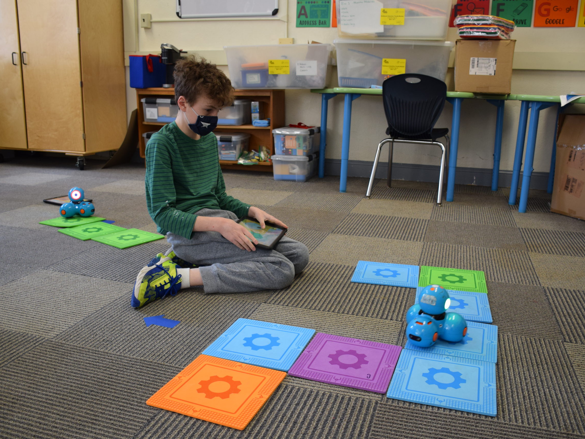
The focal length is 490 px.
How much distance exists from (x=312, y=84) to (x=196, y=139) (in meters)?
1.98

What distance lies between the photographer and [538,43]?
3207 millimetres

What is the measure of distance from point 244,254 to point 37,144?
3061 millimetres

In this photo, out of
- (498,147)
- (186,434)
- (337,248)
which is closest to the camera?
(186,434)

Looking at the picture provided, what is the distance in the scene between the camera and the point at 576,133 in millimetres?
2546

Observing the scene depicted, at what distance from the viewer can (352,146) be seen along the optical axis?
378 cm

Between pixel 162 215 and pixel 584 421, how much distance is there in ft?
3.91

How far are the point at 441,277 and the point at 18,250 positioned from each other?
1616mm

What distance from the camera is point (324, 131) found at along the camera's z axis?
3.63m

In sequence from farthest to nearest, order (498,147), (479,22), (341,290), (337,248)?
(498,147) > (479,22) > (337,248) > (341,290)

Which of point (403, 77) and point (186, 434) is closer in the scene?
point (186, 434)

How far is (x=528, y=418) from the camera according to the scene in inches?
38.2

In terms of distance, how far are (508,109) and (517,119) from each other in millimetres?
93

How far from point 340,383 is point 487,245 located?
4.22 feet

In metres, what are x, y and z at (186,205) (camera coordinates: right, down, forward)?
(-0.34, -0.05, 1.60)

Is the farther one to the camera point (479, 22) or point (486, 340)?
point (479, 22)

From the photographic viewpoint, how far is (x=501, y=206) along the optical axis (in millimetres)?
2852

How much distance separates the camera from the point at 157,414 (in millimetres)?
977

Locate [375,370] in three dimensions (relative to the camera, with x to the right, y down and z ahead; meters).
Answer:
(0.19, 0.35, 1.13)

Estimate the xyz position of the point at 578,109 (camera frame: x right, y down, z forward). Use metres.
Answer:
(1.86, -0.71, 3.15)

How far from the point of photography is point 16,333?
1.30m

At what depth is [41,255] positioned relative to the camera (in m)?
1.90

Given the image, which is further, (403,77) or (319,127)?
(319,127)
